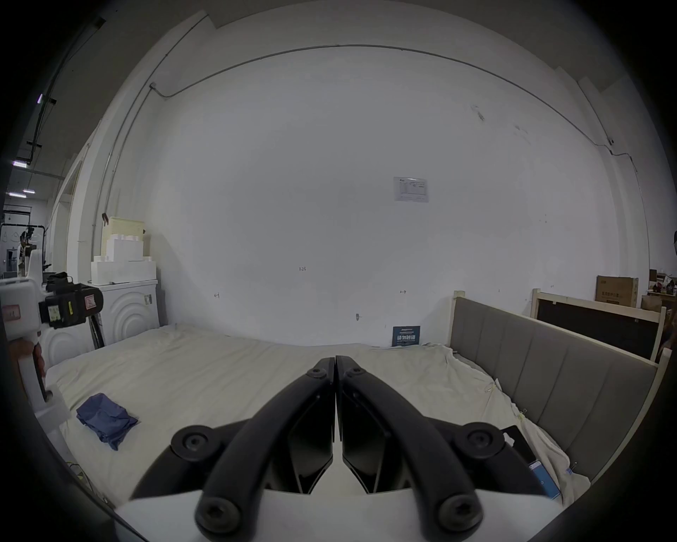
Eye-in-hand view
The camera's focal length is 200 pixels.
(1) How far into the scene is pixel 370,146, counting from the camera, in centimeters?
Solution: Around 115.0 cm.
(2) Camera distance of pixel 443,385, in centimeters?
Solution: 64.1 cm or so.
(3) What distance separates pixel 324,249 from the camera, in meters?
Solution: That's 1.195 m.
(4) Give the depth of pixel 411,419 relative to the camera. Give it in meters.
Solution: That's 0.052 m.
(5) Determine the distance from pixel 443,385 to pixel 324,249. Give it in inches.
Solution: About 37.4 in apart.
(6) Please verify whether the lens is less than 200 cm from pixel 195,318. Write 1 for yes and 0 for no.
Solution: 1
